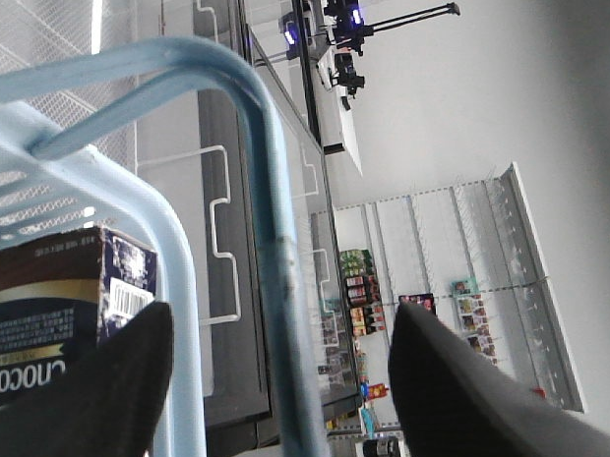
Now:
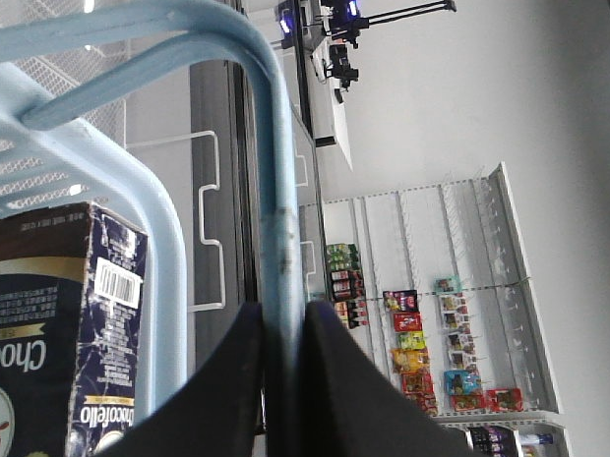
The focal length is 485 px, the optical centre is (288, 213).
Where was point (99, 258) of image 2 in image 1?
[112, 279]
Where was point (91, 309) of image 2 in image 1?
[107, 327]
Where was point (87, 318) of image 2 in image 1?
[103, 337]
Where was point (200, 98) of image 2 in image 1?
[207, 114]
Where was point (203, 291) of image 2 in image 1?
[218, 304]
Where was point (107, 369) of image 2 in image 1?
hidden
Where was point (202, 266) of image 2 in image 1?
[215, 279]
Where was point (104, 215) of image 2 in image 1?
[115, 237]
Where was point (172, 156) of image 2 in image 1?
[182, 172]
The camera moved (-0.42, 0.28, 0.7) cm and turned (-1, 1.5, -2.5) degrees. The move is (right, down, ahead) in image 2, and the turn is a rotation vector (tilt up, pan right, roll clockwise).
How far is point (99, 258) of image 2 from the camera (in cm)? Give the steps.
Same point in image 1: (112, 279)
Lens distortion: small
Corrected for the turn = (112, 279) rotated by (1, -1.5, 2.5) degrees = (95, 263)
Shift in y = 263 - 258 = 5 px, too small to triangulate
Depth by eye ≈ 20.6 cm
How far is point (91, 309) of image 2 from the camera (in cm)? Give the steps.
Same point in image 1: (107, 327)
Lens distortion: small
Corrected for the turn = (107, 327) rotated by (1, -1.5, 2.5) degrees = (88, 311)
Shift in x = 88 - 91 = -3 px, too small to triangulate
Depth by eye ≈ 19.6 cm
